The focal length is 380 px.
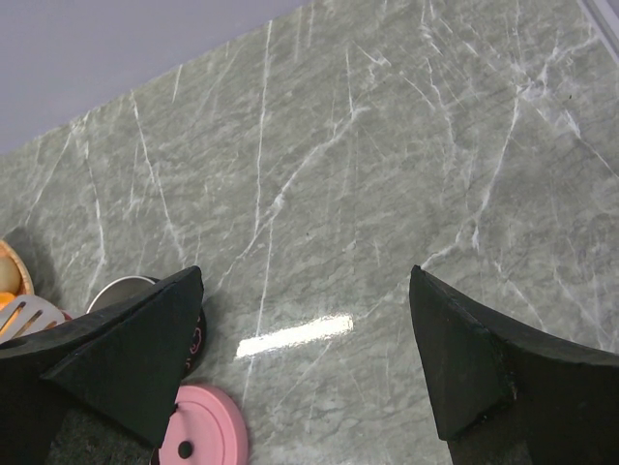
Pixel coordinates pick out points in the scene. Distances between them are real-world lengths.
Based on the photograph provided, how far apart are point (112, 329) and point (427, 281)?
0.092 m

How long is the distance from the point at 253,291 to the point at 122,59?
0.393m

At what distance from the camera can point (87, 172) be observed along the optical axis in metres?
0.567

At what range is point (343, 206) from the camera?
416mm

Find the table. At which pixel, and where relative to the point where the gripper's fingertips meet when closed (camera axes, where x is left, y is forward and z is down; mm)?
(387, 145), offset (-83, 270, -112)

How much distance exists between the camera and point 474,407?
0.086 meters

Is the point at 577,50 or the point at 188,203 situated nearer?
the point at 577,50

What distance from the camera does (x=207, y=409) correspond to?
15.19 inches

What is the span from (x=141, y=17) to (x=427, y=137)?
1.304 feet

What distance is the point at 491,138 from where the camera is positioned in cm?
38.4

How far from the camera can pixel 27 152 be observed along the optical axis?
628mm

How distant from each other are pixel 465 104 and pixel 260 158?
24.2 cm

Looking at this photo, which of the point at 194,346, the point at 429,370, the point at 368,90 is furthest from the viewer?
the point at 368,90

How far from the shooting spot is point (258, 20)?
0.526 metres

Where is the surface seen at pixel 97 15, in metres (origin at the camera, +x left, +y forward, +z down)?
(0.278, 0.476, -0.272)

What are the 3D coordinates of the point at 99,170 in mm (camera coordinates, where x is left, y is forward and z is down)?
(323, 560, -90)

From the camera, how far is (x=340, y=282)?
395mm

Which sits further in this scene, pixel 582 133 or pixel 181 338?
pixel 582 133
